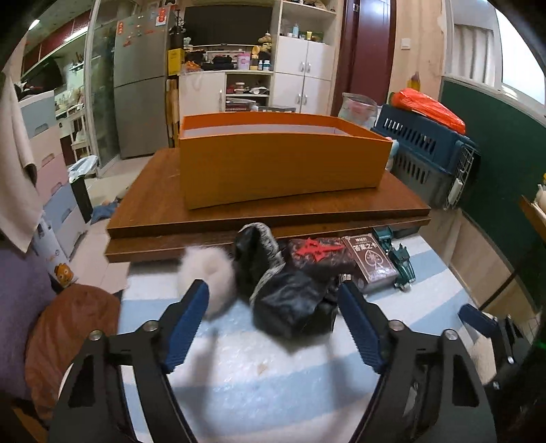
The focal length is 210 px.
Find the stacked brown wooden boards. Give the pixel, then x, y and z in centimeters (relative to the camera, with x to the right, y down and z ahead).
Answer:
[160, 191], at (-12.1, -4.0, 20.5)

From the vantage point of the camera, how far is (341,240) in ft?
0.614

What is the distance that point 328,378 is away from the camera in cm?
11.2

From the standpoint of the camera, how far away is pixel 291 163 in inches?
7.35

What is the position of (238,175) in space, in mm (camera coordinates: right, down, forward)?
(-28, -45, 177)

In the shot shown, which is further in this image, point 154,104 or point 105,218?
point 154,104

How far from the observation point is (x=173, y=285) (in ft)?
0.531

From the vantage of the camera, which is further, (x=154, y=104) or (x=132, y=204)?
(x=154, y=104)

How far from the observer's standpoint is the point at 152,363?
0.050 metres

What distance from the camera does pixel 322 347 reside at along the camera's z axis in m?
0.131

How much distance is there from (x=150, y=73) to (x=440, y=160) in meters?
2.095

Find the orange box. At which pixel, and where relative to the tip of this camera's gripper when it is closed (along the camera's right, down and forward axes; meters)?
(283, 164), offset (0.011, -0.093, 0.054)

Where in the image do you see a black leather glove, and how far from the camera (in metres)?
[290, 300], 0.120 metres

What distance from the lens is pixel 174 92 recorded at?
1.439m

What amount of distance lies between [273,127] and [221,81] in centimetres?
178.6

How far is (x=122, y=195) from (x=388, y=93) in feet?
6.129

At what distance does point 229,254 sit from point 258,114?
0.658 feet

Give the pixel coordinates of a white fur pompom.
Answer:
(208, 276)

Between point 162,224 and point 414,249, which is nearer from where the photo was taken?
point 162,224

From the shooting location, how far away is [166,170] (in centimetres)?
24.7

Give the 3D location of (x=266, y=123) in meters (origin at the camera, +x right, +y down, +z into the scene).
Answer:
(-0.007, -0.149, 0.272)
